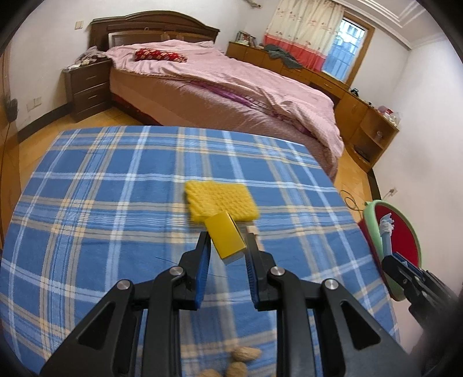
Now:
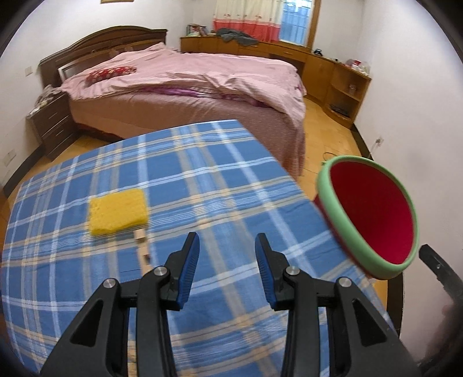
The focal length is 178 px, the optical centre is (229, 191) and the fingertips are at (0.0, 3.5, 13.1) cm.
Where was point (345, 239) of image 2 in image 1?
[381, 263]
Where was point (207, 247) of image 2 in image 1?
[305, 252]
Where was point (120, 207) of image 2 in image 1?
[227, 199]
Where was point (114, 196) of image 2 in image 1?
[215, 184]
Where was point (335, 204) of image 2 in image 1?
[379, 236]
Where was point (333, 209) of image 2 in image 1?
[378, 240]
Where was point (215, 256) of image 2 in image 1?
[310, 260]
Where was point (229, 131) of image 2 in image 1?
[302, 155]
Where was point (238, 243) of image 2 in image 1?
[323, 252]
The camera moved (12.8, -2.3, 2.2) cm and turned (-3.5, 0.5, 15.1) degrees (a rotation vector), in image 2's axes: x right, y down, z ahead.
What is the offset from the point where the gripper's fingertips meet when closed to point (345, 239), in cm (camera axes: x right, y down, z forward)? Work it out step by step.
Same point in image 1: (381, 263)
Lens distortion: too large to triangulate
Depth ≈ 17.7 cm
Right of the camera ≈ 14.0 cm
Down from the camera ≈ 5.8 cm
From the fingertips = (right, down, depth) - fingertips = (14.0, 5.8, 17.7) - (0.0, 3.5, 13.1) = (14.0, 2.3, 4.6) cm
Between the fingers? no
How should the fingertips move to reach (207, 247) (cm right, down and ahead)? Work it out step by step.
Same point in image 1: (305, 252)
Lens distortion: too large to triangulate
Depth ≈ 17.9 cm
Right of the camera ≈ -2.3 cm
Down from the camera ≈ 5.8 cm
From the fingertips = (right, down, depth) - fingertips = (-2.3, 5.8, 17.9) - (0.0, 3.5, 13.1) = (-2.3, 2.3, 4.8) cm
Between the fingers? no
